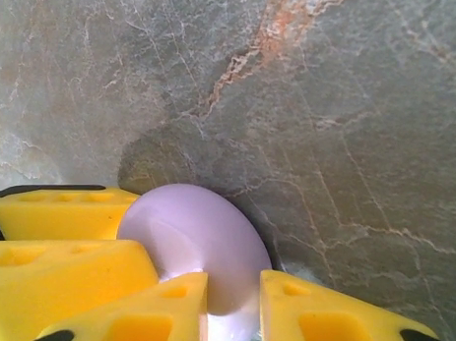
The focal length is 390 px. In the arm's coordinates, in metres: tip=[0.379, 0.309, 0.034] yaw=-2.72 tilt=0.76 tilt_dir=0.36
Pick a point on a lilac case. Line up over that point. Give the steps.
Lilac case: pixel (192, 225)
Going straight down, the gripper lands at: (236, 287)
Gap right in the image: about -0.013 m
Gap up in the image: about 0.013 m
Image right, in the arm's axes = (cos(yaw), sin(yaw)) = (cos(-2.72), sin(-2.72)) = (-0.912, -0.409)
Image up, in the arm's axes = (-sin(yaw), cos(yaw)) = (0.409, -0.912)
Move = gap right * image right + gap up * image up = -0.013 * (-0.912, -0.409) + 0.013 * (0.409, -0.912) = (0.017, -0.007) m
New position = tip + move = (0.379, 0.309) + (0.017, -0.007) = (0.396, 0.302) m
Length of the move = sqrt(0.017^2 + (-0.007)^2) = 0.018 m
Already lined up (within 0.02 m)? 0.018 < 0.02, so yes
